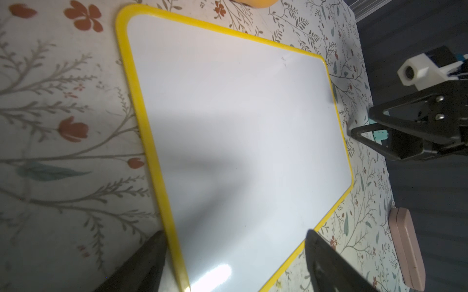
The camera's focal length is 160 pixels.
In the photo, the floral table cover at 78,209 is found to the left of the gripper.
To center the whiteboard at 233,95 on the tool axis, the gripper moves 0.001 m left and 0.060 m up.
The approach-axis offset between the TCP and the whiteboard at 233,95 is 0.084 m.
